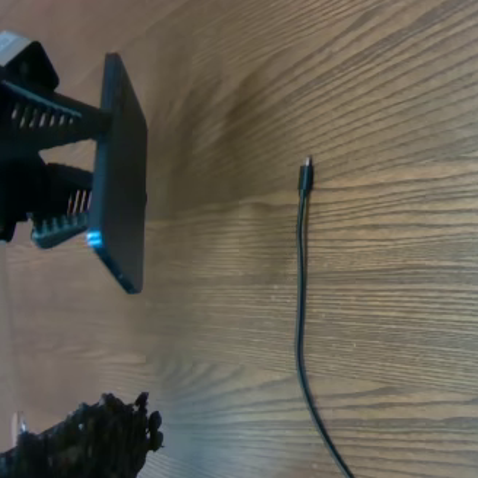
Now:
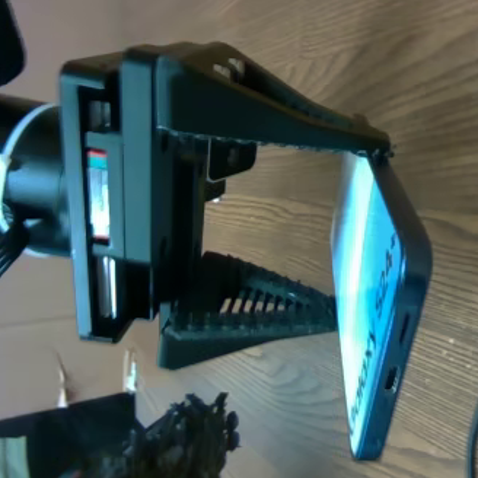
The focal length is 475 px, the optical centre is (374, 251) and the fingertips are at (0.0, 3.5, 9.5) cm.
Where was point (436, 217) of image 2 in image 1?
[253, 201]
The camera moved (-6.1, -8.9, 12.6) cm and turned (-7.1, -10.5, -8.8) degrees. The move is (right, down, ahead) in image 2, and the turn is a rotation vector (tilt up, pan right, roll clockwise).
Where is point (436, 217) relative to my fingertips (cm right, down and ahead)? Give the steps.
Same point in image 1: (253, 201)
Lens distortion: small
Without the rotation = (253, 201) rotated by (7.1, 10.5, 8.8) degrees = (354, 131)
Shift in y = 131 − 217 = -86 px
Pixels from centre = 131 − 251 = -120 px
Depth = (focal length × move down − pixels from centre × move ahead) ÷ shift = (475 × (-8.9) − (-120) × 12.6) ÷ (-86) = (-4227.5 − (-1512)) ÷ (-86) = -2715.5 ÷ (-86) = 31.6 cm
Right of the camera = (x − centre x) × depth ÷ focal length = (436 − 374) × 31.6 ÷ 475 = 4.1 cm
Down from the camera = (y − centre y) × depth ÷ focal length = (217 − 251) × 31.6 ÷ 475 = -2.3 cm
Offset = (right, down, depth) − fingertips = (4.1, -2.3, 31.6) − (0.0, 3.5, 9.5) = (4.1, -5.8, 22.1) cm
Would closing now pinch that exact spot? no
